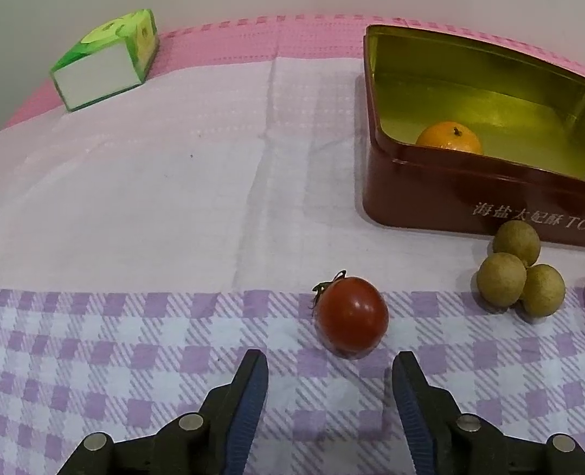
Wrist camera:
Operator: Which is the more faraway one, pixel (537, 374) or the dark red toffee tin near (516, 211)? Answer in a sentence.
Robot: The dark red toffee tin near (516, 211) is the farther one.
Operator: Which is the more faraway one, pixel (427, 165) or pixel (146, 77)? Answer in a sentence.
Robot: Pixel (146, 77) is the farther one.
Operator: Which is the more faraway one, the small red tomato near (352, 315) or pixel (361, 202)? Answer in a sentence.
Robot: Pixel (361, 202) is the farther one.
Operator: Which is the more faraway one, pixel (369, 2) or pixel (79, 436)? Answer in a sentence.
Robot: Pixel (369, 2) is the farther one.
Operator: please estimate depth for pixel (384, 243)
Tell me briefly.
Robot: Approximately 0.162 m.
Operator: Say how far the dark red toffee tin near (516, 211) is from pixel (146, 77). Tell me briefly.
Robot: Around 0.365 m, point to point.
